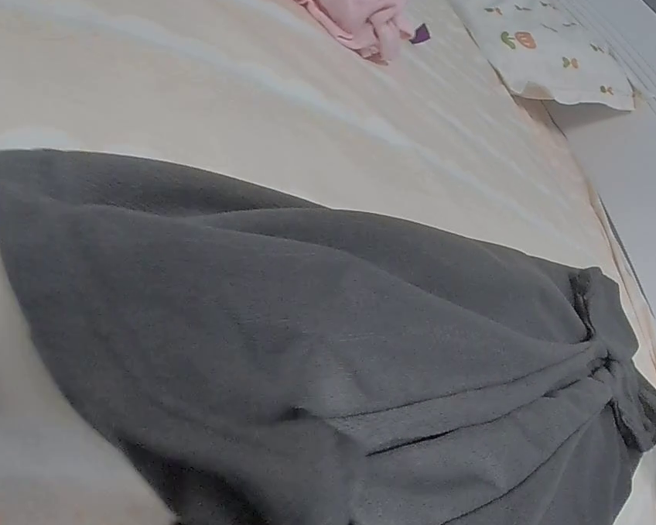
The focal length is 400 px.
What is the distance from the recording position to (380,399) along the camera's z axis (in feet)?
0.40

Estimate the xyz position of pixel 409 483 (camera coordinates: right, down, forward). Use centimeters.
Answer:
(2.8, 6.9, 11.7)

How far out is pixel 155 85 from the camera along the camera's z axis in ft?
0.43

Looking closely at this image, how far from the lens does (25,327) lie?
0.239 ft

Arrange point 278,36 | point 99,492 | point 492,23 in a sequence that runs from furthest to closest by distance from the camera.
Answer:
1. point 492,23
2. point 278,36
3. point 99,492

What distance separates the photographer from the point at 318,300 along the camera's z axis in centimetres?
11.3

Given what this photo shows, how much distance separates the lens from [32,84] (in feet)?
0.32

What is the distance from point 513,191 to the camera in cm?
39.6

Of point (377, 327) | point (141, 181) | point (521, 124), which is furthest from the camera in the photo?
point (521, 124)

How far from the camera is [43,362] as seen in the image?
0.07m

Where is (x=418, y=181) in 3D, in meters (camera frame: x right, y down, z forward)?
(0.055, -0.048, 0.240)

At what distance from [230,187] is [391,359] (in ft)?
0.24

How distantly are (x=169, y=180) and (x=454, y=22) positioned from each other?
2.751ft

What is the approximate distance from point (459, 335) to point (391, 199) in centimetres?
8.0

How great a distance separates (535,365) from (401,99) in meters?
0.20

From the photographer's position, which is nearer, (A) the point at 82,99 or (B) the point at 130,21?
(A) the point at 82,99

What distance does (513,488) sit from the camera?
0.16 metres

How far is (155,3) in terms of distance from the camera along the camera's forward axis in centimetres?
15.5

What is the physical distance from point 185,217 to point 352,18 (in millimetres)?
240

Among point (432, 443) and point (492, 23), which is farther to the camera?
point (492, 23)

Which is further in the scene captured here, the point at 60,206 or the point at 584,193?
the point at 584,193

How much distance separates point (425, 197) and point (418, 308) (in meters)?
0.11

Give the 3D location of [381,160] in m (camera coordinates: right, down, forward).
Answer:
(0.030, -0.055, 0.218)
